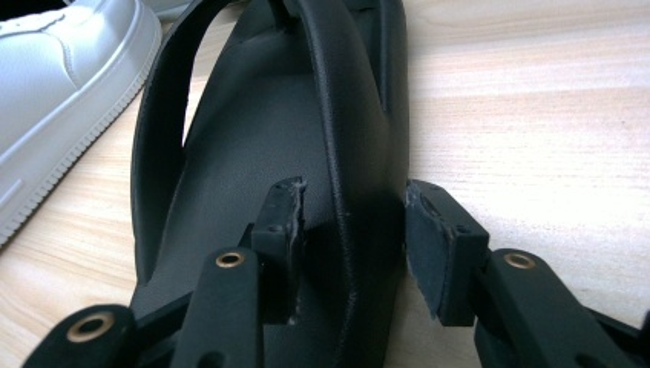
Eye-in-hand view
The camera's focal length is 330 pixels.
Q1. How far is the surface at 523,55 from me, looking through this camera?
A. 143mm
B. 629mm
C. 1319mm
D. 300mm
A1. A

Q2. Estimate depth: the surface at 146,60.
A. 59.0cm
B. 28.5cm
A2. B

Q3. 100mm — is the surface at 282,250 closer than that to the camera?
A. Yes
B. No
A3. A

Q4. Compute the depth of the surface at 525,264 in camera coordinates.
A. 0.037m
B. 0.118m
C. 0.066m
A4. C

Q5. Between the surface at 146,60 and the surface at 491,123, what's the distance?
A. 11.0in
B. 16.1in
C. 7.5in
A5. A

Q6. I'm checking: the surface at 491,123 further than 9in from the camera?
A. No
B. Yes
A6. A

